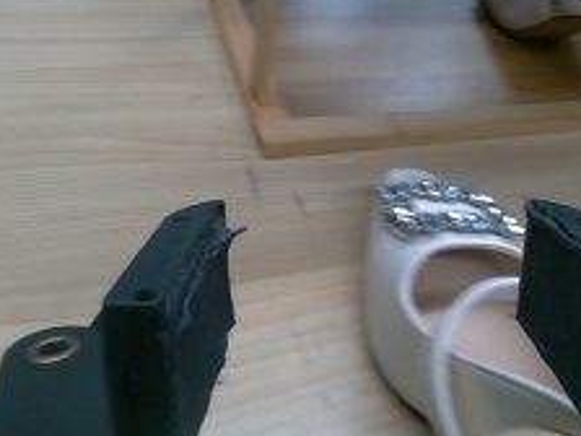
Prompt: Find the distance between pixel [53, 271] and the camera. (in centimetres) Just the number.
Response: 23.8

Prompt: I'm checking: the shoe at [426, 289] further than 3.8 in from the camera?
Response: Yes

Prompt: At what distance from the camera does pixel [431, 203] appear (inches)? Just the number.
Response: 9.1

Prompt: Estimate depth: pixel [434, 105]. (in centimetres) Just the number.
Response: 35.1

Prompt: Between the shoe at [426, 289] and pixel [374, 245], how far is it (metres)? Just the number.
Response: 0.029

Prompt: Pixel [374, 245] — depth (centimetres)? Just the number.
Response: 23.0

